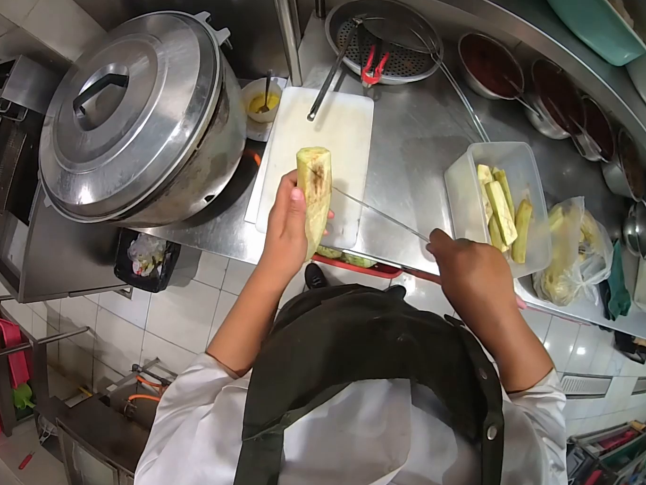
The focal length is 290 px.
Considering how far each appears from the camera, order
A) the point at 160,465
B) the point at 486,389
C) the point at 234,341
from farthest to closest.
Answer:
the point at 234,341 → the point at 486,389 → the point at 160,465

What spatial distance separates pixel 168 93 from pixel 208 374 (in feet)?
1.45

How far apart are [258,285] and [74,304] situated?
1924 mm

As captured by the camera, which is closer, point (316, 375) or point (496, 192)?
point (316, 375)

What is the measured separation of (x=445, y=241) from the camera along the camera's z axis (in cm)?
28.2

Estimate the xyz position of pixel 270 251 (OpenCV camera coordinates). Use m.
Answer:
(-0.057, 0.010, 0.312)

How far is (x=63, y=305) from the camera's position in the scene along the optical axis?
1.39 m

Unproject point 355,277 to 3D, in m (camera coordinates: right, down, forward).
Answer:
(0.155, 0.162, 1.360)

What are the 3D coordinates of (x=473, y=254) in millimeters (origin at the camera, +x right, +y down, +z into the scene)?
(150, 12, 261)

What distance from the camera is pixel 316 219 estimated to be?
34.5cm

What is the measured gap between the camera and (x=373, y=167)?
56.9 cm

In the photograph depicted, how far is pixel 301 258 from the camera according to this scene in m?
0.32

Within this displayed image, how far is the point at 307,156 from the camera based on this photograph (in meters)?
0.29

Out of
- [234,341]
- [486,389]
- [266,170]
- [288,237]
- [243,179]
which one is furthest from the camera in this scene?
[243,179]

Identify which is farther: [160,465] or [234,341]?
[234,341]

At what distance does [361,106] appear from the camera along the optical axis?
1.880 ft

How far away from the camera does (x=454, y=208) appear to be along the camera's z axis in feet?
1.80

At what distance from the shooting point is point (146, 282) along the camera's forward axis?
3.304ft

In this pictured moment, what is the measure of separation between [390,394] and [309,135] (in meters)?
0.51

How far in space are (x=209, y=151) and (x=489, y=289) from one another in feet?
1.60

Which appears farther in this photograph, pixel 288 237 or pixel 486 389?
pixel 288 237

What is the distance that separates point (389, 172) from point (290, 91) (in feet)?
0.90

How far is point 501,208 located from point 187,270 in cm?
137.7
